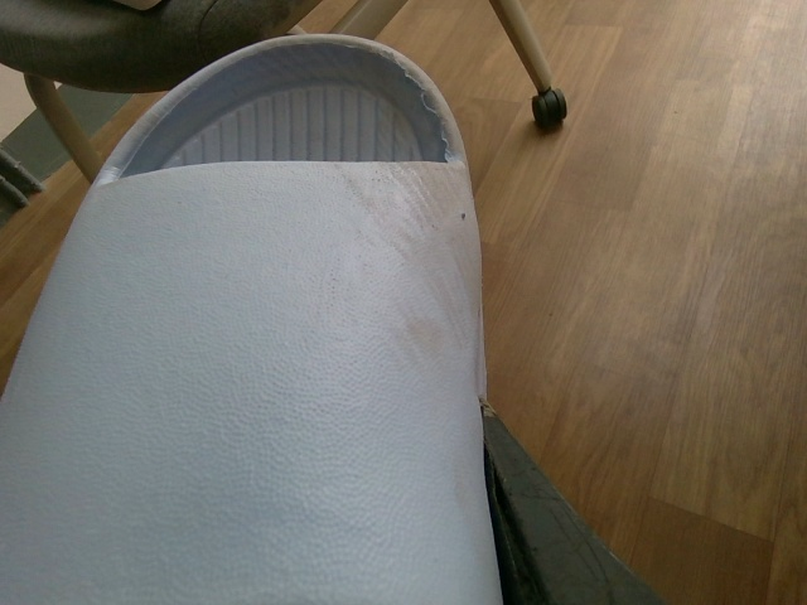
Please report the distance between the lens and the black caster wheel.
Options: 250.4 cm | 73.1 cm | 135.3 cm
73.1 cm
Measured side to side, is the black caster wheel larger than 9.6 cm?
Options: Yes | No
No
